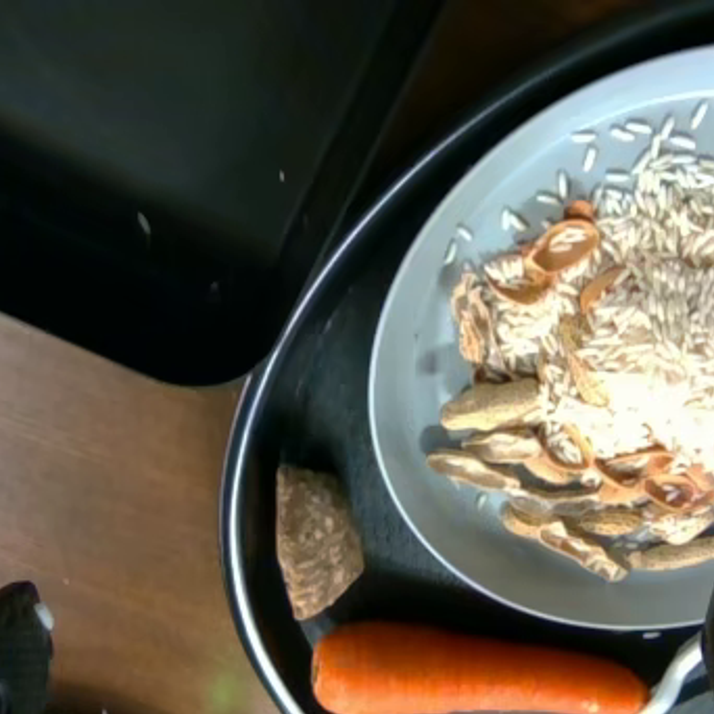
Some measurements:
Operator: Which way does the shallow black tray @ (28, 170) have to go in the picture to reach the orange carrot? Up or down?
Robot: down
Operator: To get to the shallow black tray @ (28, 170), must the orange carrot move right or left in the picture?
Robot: left
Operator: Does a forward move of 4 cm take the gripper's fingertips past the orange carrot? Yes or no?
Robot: no
